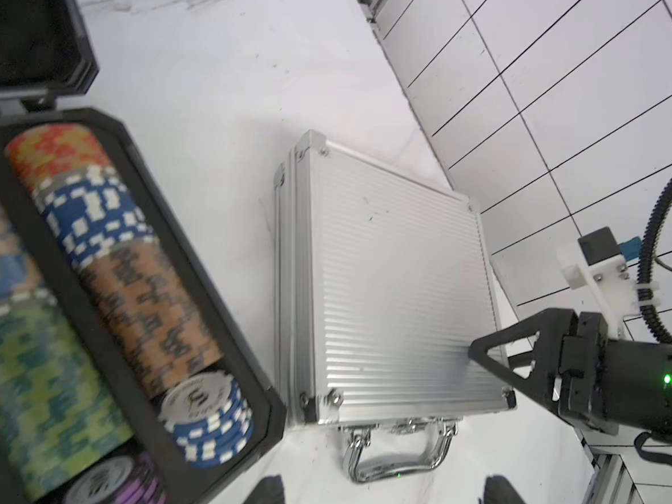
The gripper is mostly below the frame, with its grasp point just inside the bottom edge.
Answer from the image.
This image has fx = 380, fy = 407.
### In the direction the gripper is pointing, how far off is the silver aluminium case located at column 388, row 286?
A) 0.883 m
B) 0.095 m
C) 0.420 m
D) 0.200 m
D

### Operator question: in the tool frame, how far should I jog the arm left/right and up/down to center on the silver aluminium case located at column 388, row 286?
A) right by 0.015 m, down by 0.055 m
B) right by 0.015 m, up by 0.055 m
A

